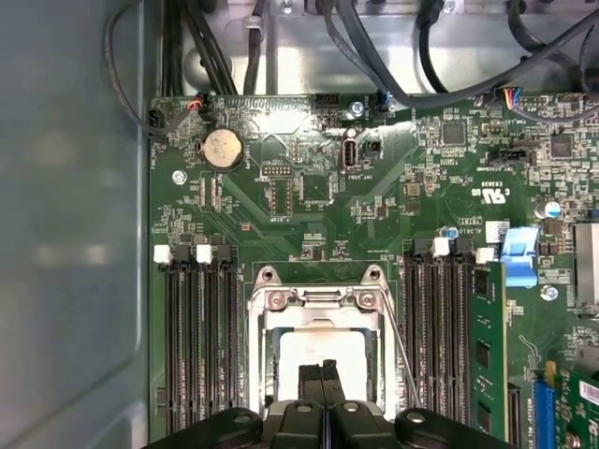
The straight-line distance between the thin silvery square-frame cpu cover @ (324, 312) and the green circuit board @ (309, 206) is 55 mm.
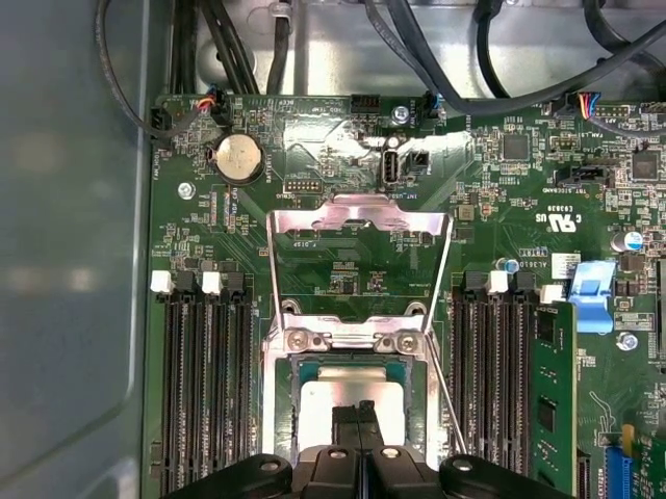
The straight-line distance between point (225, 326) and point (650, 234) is 192 mm.
